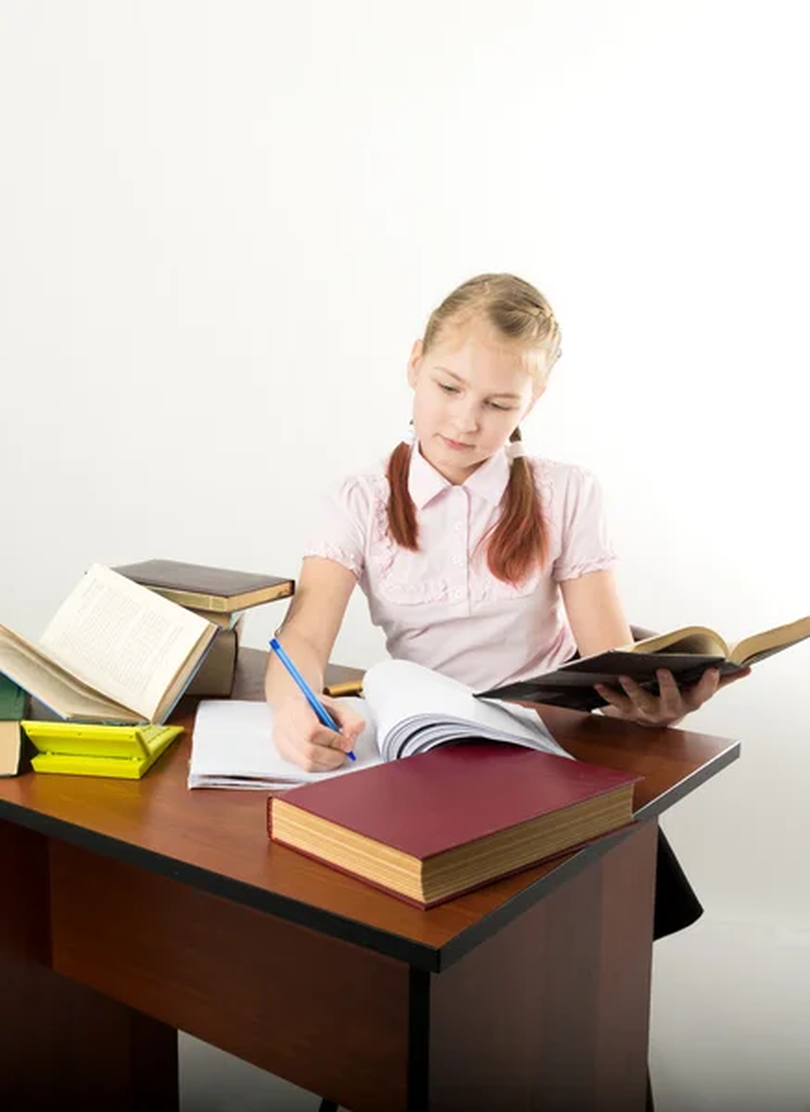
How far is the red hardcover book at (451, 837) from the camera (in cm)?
106.6
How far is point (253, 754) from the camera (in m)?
1.326
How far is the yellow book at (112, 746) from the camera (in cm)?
130.5
